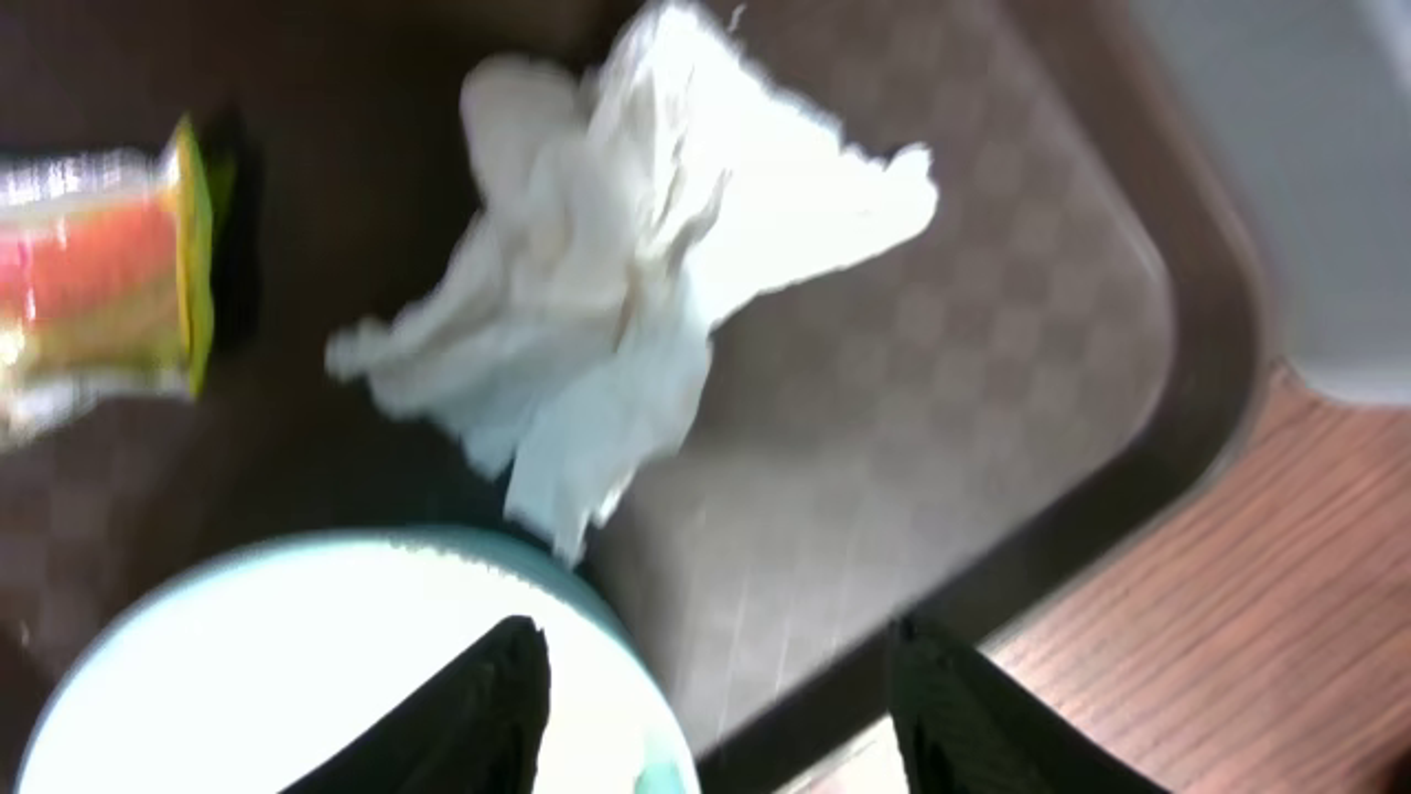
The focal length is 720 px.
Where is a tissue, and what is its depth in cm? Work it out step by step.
Position in the image: (640, 263)
Opposite edges: (461, 442), (762, 70)
Size in pixels = sqrt((762 - 461)^2 + (442 - 70)^2) = 479 px
Real size ≈ 10.3 cm
Distance from the camera = focal length * real size / size in pixels = 720 * 10.3 / 479 = 15.5 cm
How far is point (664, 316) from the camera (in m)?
0.15
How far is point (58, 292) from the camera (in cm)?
15.7
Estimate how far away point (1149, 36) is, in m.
0.16
